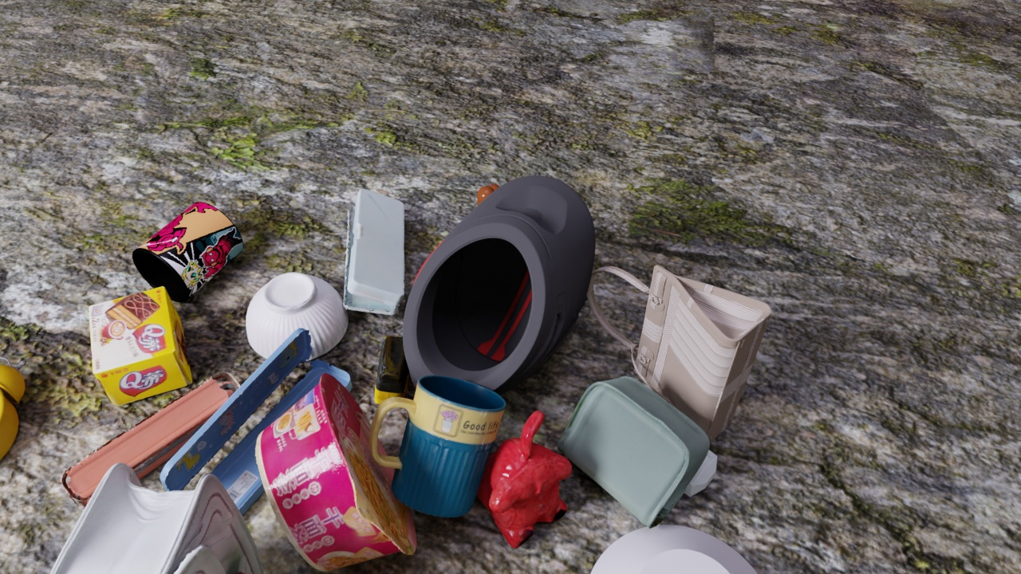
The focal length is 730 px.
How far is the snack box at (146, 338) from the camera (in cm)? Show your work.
Edges: (123, 296), (151, 396)
Physical size ≈ 11.5 cm
Size in pixels = √((151 − 123)² + (396 − 296)²) = 104 px
Distance = focal length × physical size ÷ size in pixels = 730 × 11.5 ÷ 104 = 80.7 cm
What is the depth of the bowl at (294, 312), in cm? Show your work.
Edges: (245, 316), (347, 316)
Physical size ≈ 11.9 cm
Size in pixels = 347 − 245 = 102 px
Distance = focal length × physical size ÷ size in pixels = 730 × 11.9 ÷ 102 = 85.2 cm
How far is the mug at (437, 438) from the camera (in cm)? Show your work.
Edges: (454, 378), (409, 508)
Physical size ≈ 12.5 cm
Size in pixels = √((454 − 409)² + (508 − 378)²) = 138 px
Distance = focal length × physical size ÷ size in pixels = 730 × 12.5 ÷ 138 = 66.1 cm
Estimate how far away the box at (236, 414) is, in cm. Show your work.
Edges: (310, 335), (165, 489)
Physical size ≈ 21.4 cm
Size in pixels = √((310 − 165)² + (489 − 335)²) = 212 px
Distance = focal length × physical size ÷ size in pixels = 730 × 21.4 ÷ 212 = 73.7 cm
